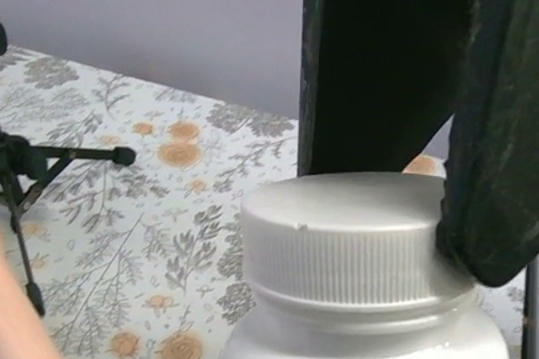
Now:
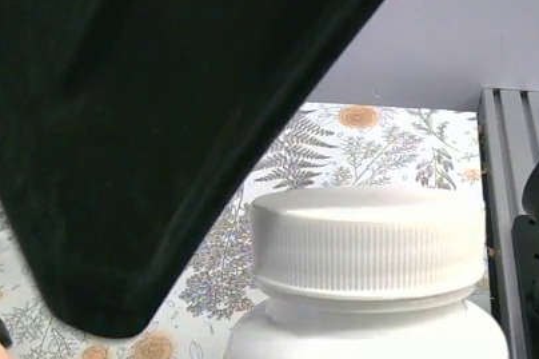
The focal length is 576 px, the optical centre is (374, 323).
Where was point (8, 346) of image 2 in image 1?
[42, 316]
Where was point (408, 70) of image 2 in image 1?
hidden
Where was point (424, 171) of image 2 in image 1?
hidden
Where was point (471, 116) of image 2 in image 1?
hidden
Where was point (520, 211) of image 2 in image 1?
out of view
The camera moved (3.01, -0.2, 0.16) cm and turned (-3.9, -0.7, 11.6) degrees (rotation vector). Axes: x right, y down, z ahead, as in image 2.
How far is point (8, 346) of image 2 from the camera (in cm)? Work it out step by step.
Same point in image 1: (42, 316)
Lens distortion: small
Without the rotation = (42, 316) rotated by (3.9, 0.7, -11.6) degrees = (53, 343)
Shift in x = 53 - 8 = 45 px
Pixels from centre = 53 - 374 = -321 px
Depth = (focal length * move right - pixels from centre * move ahead) / shift = (576 * 3.01 - (-321) * 0.16) / 45 = (1733.76 - (-51.36)) / 45 = 1785.12 / 45 = 39.7 cm
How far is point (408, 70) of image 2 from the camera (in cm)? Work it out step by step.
Same point in image 1: hidden, so can't triangulate
Estimated depth ≈ 61.2 cm
